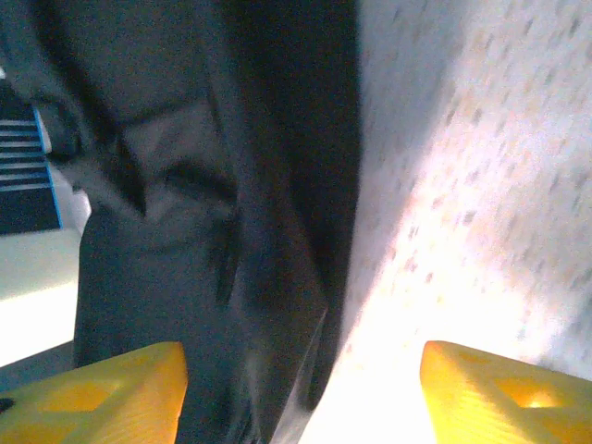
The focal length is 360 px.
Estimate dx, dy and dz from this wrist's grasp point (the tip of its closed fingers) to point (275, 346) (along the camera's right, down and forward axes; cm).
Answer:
(-0.9, 0.7, 3.1)

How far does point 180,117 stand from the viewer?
6.27 inches

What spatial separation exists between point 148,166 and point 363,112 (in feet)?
0.339

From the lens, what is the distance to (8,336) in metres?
0.420

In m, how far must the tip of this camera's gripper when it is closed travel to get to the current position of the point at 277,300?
0.031

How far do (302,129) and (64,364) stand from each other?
1.843ft

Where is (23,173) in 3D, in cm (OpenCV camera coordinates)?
(-46.8, -8.9, 61.3)

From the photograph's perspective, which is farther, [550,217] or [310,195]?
[310,195]

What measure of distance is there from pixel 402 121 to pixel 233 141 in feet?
0.193

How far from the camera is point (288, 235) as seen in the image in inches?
4.83

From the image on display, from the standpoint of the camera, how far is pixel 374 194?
13.9 centimetres

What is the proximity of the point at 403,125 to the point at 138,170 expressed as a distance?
124 millimetres

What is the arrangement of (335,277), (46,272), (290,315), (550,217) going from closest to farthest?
(550,217) → (290,315) → (335,277) → (46,272)

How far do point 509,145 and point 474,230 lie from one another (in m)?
0.028

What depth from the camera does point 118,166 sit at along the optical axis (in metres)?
0.172

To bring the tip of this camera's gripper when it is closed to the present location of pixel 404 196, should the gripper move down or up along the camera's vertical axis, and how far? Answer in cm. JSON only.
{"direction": "up", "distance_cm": 4.5}

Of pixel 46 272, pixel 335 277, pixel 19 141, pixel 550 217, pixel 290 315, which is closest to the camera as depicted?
pixel 550 217

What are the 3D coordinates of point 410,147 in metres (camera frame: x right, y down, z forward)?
(0.039, -0.027, 0.125)

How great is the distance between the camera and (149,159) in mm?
171

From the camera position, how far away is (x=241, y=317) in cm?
11.7

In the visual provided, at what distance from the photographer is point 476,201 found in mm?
113

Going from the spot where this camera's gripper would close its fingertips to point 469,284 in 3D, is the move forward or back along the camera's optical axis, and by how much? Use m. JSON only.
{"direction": "forward", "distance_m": 0.026}

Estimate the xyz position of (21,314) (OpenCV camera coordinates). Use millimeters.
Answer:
(-321, 103, 417)

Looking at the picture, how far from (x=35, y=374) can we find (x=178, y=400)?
1.822ft

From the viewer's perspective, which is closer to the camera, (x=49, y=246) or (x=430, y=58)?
(x=430, y=58)

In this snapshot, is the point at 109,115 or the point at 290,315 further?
the point at 109,115

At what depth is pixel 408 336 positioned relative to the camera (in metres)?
0.139
